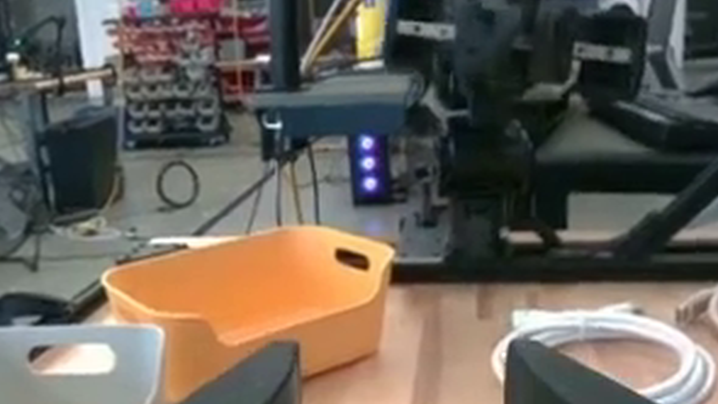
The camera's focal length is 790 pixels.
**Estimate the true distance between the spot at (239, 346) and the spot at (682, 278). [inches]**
It's about 13 in.

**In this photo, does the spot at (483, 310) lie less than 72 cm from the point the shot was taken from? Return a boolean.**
True

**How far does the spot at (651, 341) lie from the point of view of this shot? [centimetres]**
Maybe 48 cm.

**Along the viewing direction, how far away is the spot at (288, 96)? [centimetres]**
The spot at (288, 96) sits about 114 cm away.

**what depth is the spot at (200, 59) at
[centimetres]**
Close to 441 cm.

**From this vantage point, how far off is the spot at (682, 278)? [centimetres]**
Depth: 59 cm.

